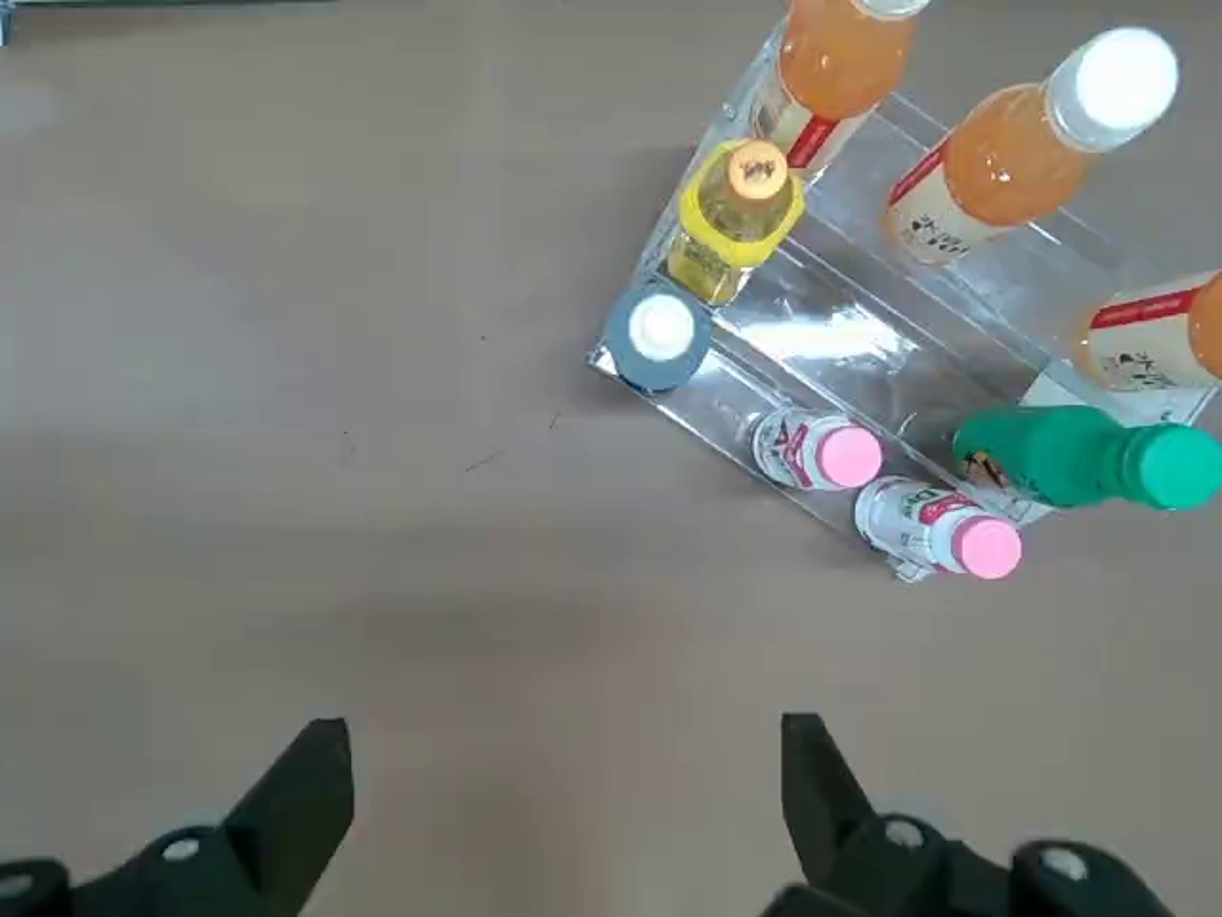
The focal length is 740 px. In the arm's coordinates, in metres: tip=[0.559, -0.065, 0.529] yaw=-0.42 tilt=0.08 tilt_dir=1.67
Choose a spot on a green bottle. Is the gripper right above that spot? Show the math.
Green bottle: at (1066, 457)
Spot straight below the gripper: (629, 495)
Error right in the picture ≈ 0.264 m
Error up in the picture ≈ 0.041 m
Picture right, in the arm's axes = (cos(yaw), sin(yaw)) = (cos(-0.42), sin(-0.42)) = (0.913, -0.408)
Picture up, in the arm's axes = (-sin(yaw), cos(yaw)) = (0.408, 0.913)
Move = error right × picture right + error up × picture up = 0.264 × (0.913, -0.408) + 0.041 × (0.408, 0.913) = (0.258, -0.070) m
Target = tip + move = (0.559, -0.065) + (0.258, -0.070) = (0.817, -0.135) m
Length of the move = √(0.258² + (-0.070)²) = 0.267 m
Lined up (within 0.02 m)? 0.267 ≥ 0.02, so no
